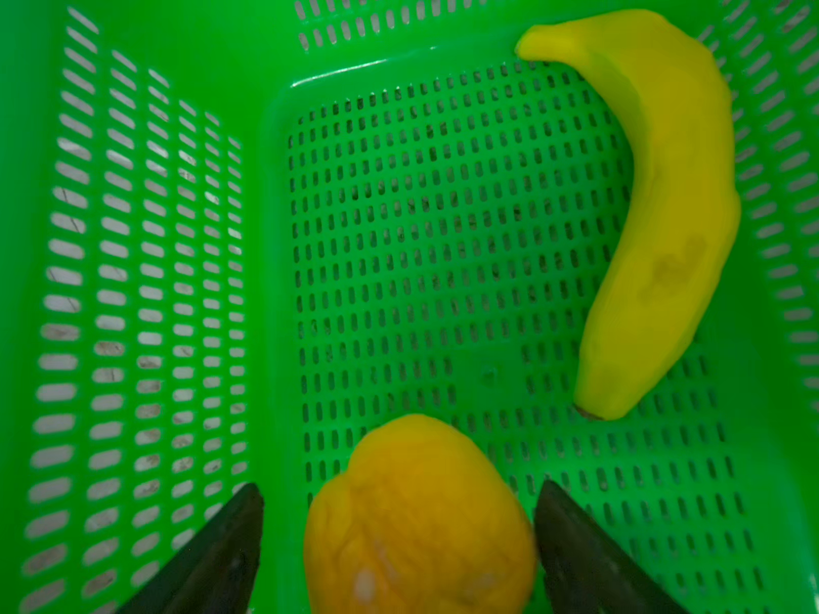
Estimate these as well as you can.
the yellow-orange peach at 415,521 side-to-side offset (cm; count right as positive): 0.5
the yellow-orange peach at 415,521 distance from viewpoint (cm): 7.6
